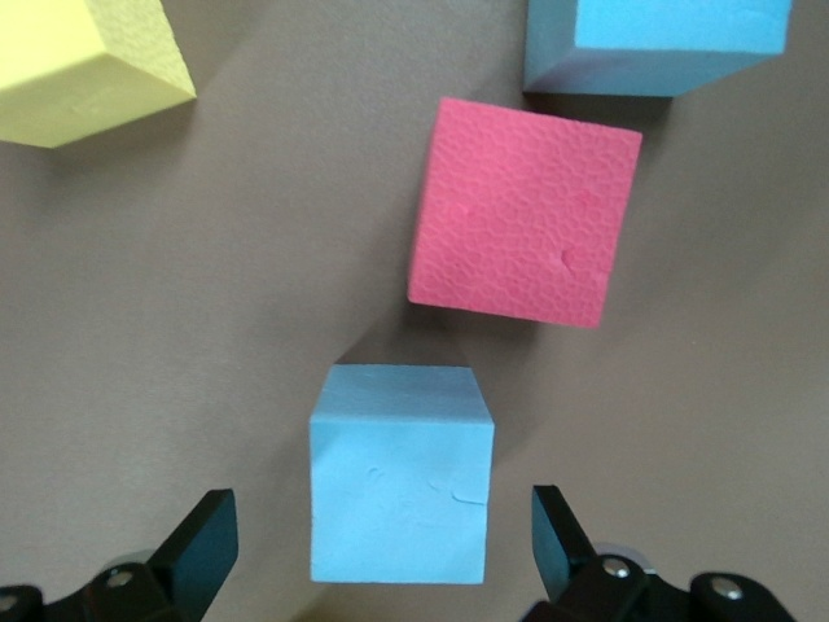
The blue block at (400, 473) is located 0.9 cm from the end effector's fingertips.
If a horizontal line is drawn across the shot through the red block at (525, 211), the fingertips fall below it.
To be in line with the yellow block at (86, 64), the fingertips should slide 8.1 cm to the left.
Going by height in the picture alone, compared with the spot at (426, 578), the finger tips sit higher.
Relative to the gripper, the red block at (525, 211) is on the right.
